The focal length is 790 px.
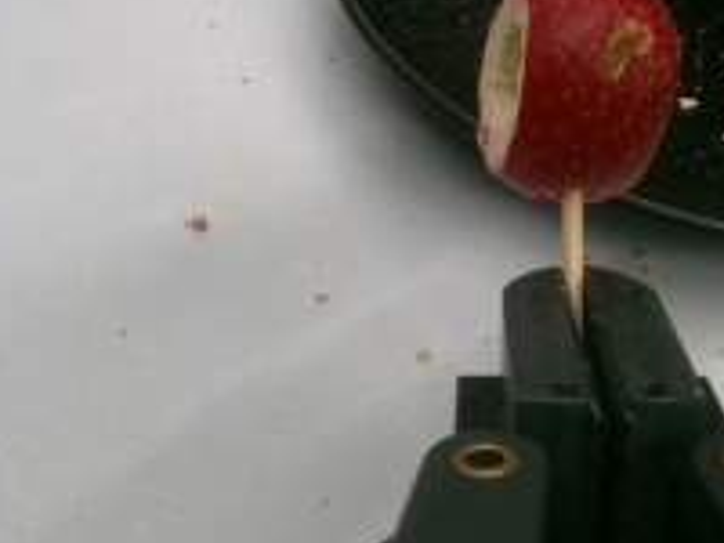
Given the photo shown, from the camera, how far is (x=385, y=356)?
15.4 centimetres

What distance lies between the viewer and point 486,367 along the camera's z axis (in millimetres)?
153

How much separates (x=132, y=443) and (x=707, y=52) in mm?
174

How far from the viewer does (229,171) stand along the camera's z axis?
0.604ft

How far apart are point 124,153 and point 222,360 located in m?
0.060

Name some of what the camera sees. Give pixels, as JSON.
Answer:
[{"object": "thin wooden skewer", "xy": [573, 226]}]

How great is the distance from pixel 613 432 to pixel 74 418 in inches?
4.05

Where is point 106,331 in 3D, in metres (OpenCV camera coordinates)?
(-0.047, 0.011, 0.157)

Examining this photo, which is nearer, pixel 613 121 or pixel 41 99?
pixel 613 121

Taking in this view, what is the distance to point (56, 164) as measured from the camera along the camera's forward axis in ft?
0.602

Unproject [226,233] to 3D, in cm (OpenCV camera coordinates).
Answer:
(-2.8, -0.8, 17.3)

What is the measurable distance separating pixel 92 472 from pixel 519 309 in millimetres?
84

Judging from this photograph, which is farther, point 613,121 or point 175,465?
point 175,465

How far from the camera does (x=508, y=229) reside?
0.175 meters

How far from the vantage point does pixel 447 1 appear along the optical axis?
203mm

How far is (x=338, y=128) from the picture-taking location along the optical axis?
0.636 feet

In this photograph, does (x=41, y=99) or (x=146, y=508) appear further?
(x=41, y=99)

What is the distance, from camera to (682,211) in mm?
148
